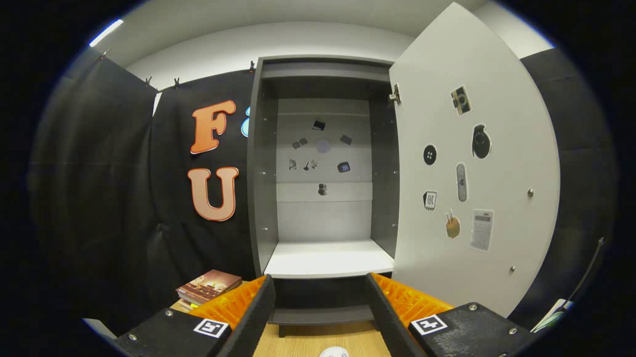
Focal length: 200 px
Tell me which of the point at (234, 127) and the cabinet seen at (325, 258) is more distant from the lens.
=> the point at (234, 127)
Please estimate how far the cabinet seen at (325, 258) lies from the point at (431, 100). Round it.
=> approx. 20 inches
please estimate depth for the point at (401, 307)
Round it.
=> approx. 3 inches
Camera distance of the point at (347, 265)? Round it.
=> approx. 18 inches
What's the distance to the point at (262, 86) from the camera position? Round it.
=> approx. 18 inches
